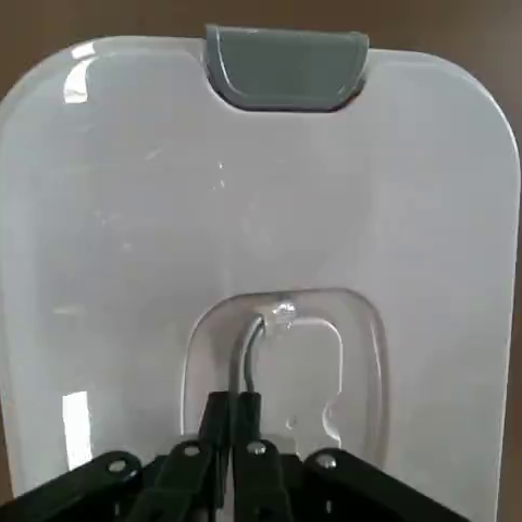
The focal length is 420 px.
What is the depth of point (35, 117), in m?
0.152
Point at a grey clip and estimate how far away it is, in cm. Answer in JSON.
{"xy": [264, 70], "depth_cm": 16.2}
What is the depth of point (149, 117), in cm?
16.0
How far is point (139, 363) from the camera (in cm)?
17.6
